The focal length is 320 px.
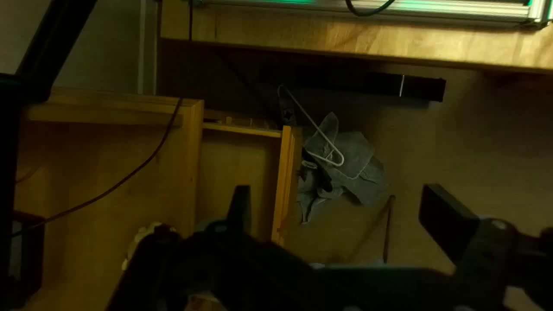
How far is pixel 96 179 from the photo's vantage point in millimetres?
585

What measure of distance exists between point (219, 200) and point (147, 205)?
0.15 metres

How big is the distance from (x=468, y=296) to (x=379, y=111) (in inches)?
42.85

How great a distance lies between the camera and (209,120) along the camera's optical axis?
23.44 inches

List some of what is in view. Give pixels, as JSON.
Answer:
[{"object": "white hanger", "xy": [341, 160]}]

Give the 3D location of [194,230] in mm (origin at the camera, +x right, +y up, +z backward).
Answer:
(-149, -129, -568)

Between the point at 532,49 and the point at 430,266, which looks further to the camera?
the point at 430,266

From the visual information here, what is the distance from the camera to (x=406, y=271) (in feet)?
0.31

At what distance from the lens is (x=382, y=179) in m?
1.03

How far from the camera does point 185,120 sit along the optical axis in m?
0.53

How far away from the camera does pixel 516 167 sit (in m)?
1.02

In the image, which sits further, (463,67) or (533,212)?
(533,212)

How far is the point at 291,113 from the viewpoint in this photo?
44.81 inches

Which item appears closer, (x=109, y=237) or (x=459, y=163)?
(x=109, y=237)

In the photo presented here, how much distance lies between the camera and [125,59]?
3.251 ft

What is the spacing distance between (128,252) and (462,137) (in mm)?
1031

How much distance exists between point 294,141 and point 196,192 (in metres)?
0.19

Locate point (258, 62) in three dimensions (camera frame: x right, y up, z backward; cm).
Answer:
(-6.9, 34.6, -114.8)
